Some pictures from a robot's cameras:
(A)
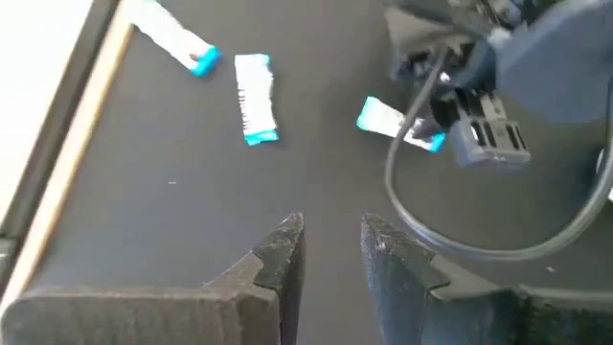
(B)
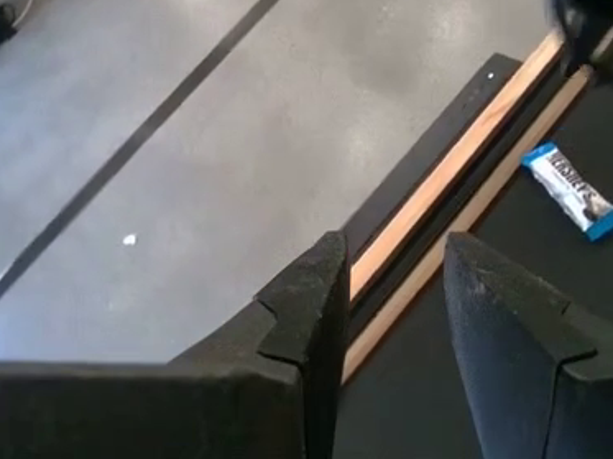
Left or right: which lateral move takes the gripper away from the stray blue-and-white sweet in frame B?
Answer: Left
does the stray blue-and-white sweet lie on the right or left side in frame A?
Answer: Left
